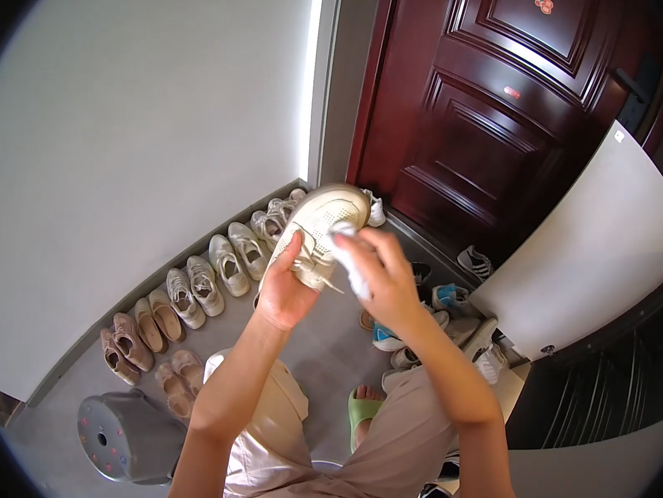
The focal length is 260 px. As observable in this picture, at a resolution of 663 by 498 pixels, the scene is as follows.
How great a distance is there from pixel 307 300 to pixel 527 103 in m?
1.40

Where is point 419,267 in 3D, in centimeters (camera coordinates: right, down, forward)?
(35.1, 7.5, 97.4)

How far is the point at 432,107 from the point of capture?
29.92 inches

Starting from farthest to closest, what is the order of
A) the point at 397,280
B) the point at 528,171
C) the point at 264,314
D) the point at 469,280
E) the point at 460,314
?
the point at 469,280 > the point at 460,314 > the point at 528,171 > the point at 264,314 > the point at 397,280

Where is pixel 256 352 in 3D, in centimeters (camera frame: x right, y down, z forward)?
(-9.9, 13.6, 30.7)

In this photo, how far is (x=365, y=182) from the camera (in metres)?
1.19

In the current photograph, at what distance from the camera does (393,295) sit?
0.918ft

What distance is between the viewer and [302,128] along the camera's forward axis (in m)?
0.94

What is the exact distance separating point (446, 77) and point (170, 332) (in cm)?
128.4

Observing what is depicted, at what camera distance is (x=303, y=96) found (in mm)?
816

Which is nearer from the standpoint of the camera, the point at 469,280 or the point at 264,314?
the point at 264,314

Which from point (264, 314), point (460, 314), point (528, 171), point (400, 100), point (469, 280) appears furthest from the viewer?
point (469, 280)

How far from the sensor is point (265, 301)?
315 millimetres

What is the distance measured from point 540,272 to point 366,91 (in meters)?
0.86

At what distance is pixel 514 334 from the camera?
67.7cm

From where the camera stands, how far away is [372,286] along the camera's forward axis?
28.9 centimetres

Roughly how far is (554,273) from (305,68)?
3.287 ft

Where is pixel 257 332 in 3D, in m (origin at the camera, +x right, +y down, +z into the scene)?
(-0.097, 0.108, 0.311)

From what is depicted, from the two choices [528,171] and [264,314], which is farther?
[528,171]

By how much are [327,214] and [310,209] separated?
0.03m

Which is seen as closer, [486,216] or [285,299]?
[285,299]

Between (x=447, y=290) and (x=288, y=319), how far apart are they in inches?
25.74

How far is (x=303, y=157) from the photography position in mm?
1056
